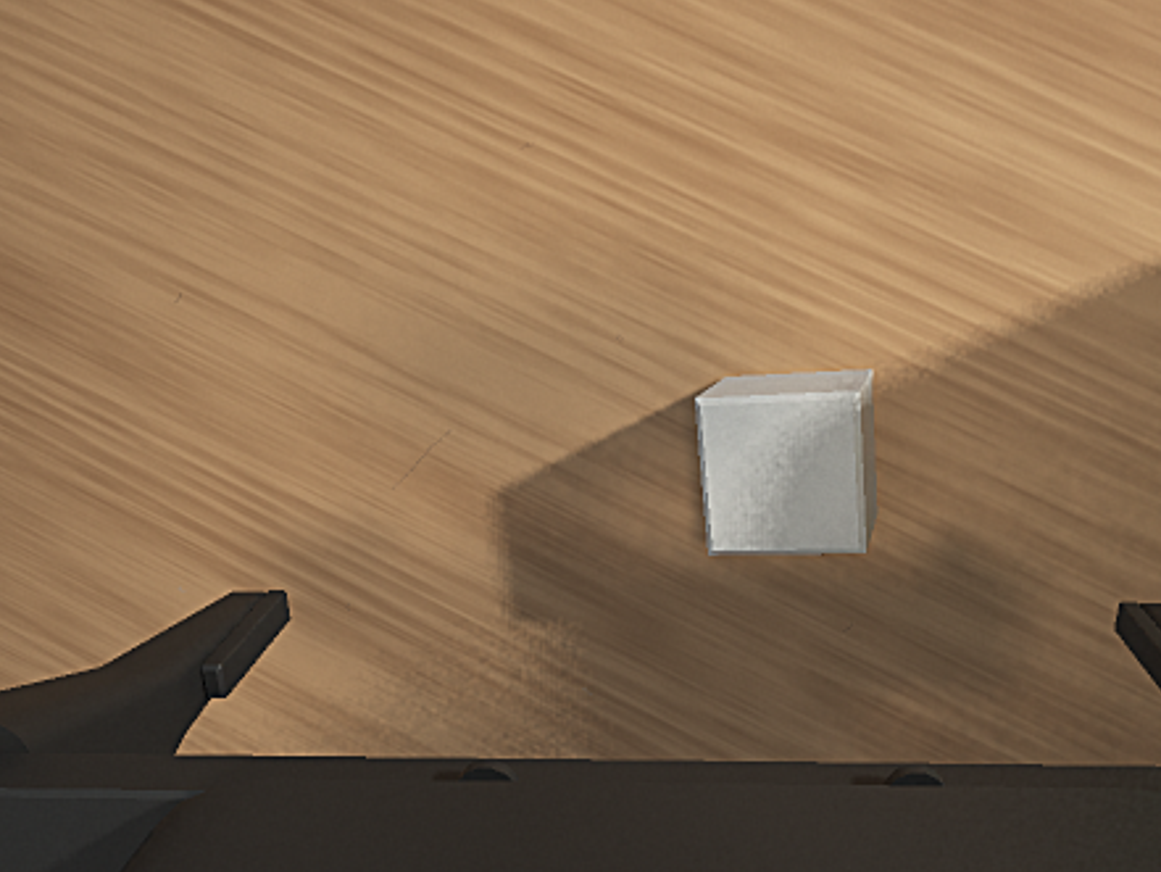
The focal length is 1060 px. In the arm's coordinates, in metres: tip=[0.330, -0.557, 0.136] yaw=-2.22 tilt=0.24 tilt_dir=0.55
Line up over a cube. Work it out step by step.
Cube: pixel (788, 462)
Spot straight below the gripper: (799, 461)
Offset right in the image ≈ -0.002 m
Offset up in the image ≈ 0.000 m
Image right, in the arm's axes = (cos(yaw), sin(yaw)) = (cos(-2.22), sin(-2.22)) = (-0.605, -0.797)
Image up, in the arm's axes = (-sin(yaw), cos(yaw)) = (0.797, -0.605)
Move = offset right × image right + offset up × image up = -0.002 × (-0.605, -0.797) + 0.000 × (0.797, -0.605) = (0.001, 0.002) m
New position = tip + move = (0.330, -0.557) + (0.001, 0.002) = (0.331, -0.555) m
Length of the move = √(0.001² + 0.002²) = 0.002 m
Lined up before moving (within 0.02 m)? 0.002 < 0.02, so yes
